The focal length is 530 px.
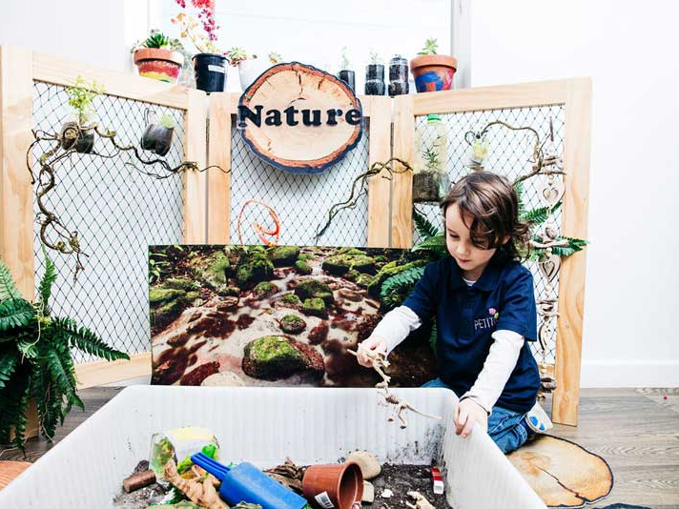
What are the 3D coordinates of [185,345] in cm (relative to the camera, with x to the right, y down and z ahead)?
(-56, 33, 193)

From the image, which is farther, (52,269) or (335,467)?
(52,269)

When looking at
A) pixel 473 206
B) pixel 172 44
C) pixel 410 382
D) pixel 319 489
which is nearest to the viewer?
pixel 319 489

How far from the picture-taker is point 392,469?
56.0 inches

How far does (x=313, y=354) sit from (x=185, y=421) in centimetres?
61

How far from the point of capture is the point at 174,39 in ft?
7.94

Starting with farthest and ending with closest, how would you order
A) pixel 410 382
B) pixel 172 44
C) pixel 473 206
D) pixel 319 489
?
pixel 172 44
pixel 410 382
pixel 473 206
pixel 319 489

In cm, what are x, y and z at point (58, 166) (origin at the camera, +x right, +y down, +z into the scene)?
(-115, -36, 216)

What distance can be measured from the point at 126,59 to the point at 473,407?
210cm

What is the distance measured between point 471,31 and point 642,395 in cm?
178

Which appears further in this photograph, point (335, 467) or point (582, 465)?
point (582, 465)

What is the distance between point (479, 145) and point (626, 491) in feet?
4.15

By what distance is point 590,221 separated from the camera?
8.03ft

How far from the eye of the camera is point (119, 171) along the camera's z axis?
2290 mm

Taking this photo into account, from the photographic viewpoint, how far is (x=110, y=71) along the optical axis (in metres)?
2.02

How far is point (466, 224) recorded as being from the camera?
148 centimetres

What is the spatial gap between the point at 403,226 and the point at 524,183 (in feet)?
1.82

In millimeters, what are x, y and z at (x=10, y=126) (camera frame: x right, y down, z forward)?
(-1103, -431, 1770)

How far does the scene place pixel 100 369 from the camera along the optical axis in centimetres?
204

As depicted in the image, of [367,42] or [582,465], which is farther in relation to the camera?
[367,42]

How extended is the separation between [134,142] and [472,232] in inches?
62.2

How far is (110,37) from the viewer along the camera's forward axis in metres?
2.31

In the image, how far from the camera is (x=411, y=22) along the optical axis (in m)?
2.70
